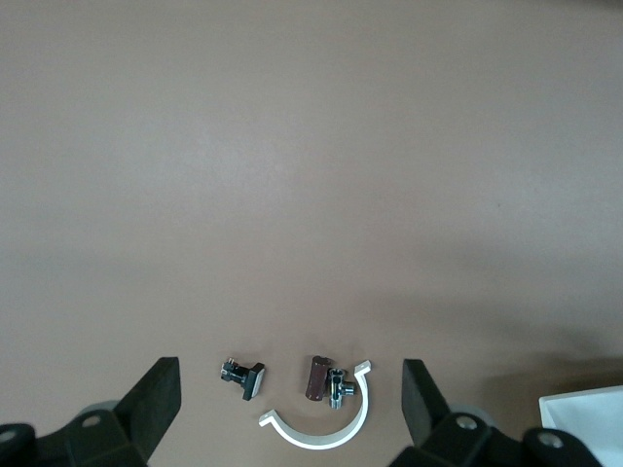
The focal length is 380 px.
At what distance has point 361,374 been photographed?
57.4 centimetres

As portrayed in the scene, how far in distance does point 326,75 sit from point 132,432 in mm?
536

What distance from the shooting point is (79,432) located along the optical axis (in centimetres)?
10.2

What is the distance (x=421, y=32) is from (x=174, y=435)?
0.741 meters

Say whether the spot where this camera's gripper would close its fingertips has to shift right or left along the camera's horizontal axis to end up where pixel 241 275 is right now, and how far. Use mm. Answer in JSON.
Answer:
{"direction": "left", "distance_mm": 103}

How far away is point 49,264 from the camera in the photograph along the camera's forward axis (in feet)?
2.022

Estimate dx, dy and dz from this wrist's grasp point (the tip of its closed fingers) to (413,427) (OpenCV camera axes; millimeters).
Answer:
(45, 5, -32)

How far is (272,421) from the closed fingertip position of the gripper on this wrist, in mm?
491

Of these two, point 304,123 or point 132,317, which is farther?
point 132,317

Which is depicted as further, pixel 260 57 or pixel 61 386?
pixel 61 386

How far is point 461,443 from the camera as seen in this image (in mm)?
97

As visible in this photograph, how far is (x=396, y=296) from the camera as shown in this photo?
575mm

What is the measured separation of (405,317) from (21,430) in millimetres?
526

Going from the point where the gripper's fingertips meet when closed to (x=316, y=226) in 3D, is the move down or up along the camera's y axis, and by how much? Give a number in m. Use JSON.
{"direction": "up", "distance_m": 0.080}

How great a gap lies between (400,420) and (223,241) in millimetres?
397

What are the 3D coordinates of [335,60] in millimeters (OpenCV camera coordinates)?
(30, -259, 550)

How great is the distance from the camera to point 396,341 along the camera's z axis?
0.582m

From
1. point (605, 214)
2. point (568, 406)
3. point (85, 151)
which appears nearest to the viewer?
point (568, 406)

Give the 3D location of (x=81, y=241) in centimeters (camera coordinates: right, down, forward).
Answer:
(-37.9, 0.7, 60.8)

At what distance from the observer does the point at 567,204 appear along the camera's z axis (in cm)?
54.3

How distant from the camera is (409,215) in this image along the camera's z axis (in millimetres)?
562

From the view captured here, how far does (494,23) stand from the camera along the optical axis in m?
0.529

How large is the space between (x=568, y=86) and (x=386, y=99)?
0.832ft

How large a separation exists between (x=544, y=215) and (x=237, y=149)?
18.35 inches

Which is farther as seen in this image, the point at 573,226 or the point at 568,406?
the point at 573,226

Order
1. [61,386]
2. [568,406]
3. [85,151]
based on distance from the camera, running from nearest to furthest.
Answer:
[568,406] < [85,151] < [61,386]

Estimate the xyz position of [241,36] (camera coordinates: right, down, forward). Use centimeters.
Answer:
(-10.8, -30.0, 55.8)
